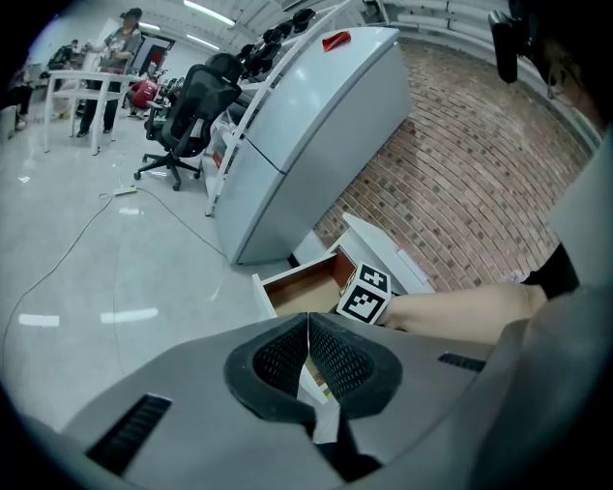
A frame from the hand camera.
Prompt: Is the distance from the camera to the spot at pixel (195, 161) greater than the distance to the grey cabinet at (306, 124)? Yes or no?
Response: Yes.

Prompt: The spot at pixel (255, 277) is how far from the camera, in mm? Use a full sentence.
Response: From the viewpoint of this photo, the spot at pixel (255, 277) is 325 mm away.

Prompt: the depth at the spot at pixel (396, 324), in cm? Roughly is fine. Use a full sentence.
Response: In camera coordinates, the spot at pixel (396, 324) has a depth of 21 cm.

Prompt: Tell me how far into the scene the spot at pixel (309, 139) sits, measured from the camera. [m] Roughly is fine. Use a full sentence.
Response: The spot at pixel (309, 139) is at a depth of 0.53 m.

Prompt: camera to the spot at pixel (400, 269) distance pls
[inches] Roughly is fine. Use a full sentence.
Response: The distance from the camera to the spot at pixel (400, 269) is 17 in.

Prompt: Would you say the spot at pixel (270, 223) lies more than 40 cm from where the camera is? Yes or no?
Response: Yes.

